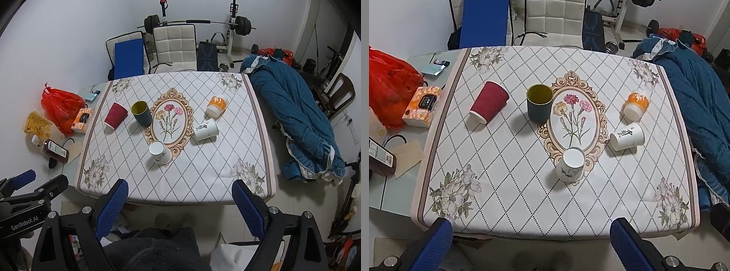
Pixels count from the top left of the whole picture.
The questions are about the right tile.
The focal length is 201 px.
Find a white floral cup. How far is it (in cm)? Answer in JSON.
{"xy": [570, 165], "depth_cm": 44.7}
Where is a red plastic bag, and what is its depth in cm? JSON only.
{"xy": [382, 79], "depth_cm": 48.2}
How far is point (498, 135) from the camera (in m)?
0.576
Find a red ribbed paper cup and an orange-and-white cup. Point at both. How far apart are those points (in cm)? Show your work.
Red ribbed paper cup: at (488, 102), depth ~ 54.3 cm
Orange-and-white cup: at (635, 105), depth ~ 53.9 cm
Offset across the image ~ 44.3 cm
Depth offset = 54.3 - 53.9 = 0.4 cm
Straight-line distance = sqrt(offset across the image**2 + depth offset**2) = sqrt(44.3**2 + 0.4**2) = 44.3 cm
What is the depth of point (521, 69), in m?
0.672
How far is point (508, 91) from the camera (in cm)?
63.5
